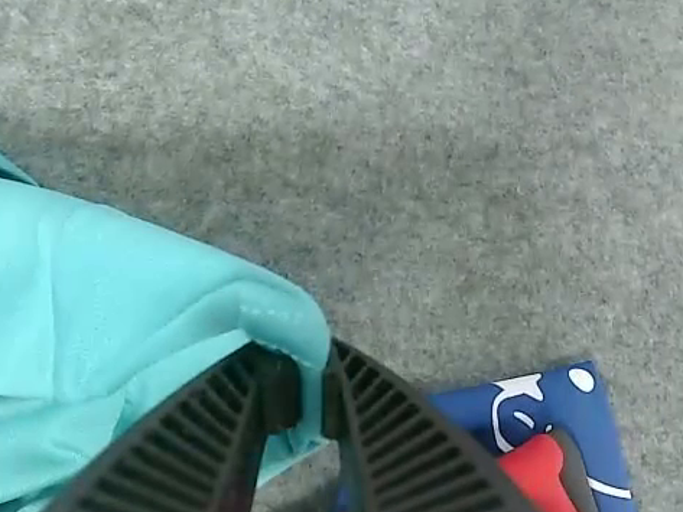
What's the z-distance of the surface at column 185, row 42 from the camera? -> Around 0.278 m
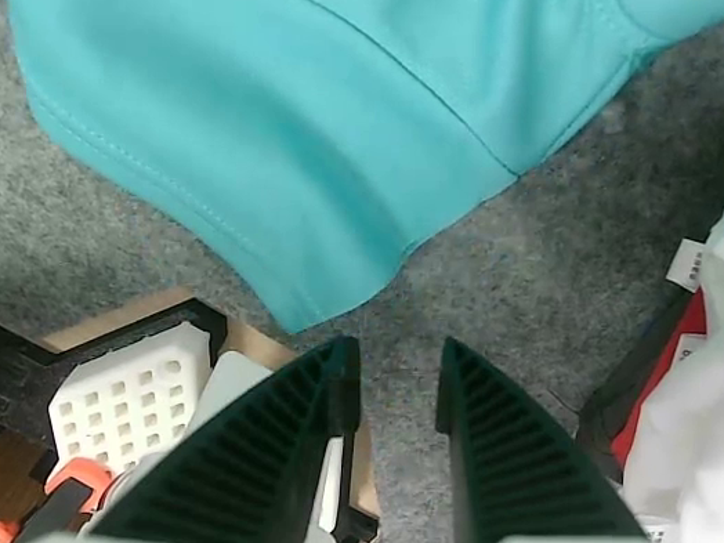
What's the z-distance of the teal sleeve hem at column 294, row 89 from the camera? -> Around 0.172 m
